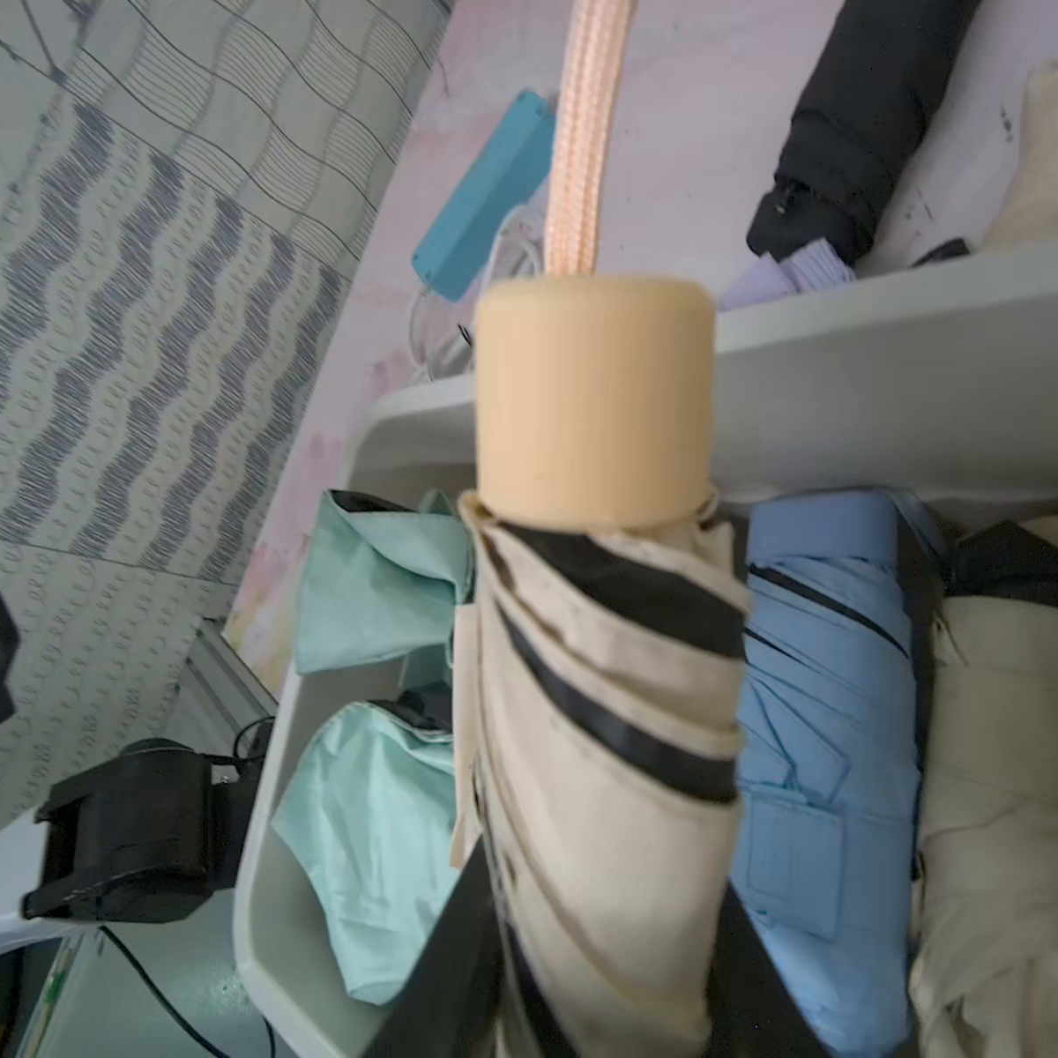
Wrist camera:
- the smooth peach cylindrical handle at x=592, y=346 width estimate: 2.4 cm
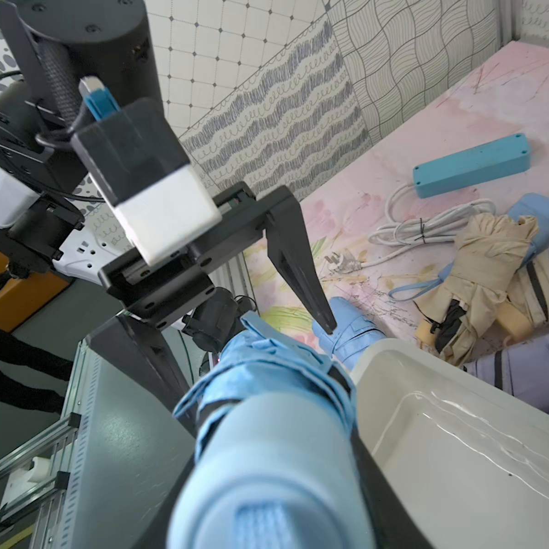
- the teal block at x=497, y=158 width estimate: 5.6 cm
